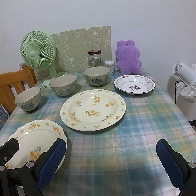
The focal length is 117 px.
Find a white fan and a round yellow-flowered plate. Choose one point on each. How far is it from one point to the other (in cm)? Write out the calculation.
White fan: at (193, 81), depth ≈ 59.0 cm
Round yellow-flowered plate: at (92, 109), depth ≈ 39.4 cm
Gap across the image ≈ 60.6 cm
Depth gap = 59.0 - 39.4 = 19.6 cm
Distance = √(gap across the image² + depth gap²) = √(60.6² + 19.6²) = 63.7 cm
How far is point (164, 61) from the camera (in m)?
0.72
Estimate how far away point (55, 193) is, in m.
0.18
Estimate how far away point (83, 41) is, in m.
0.62
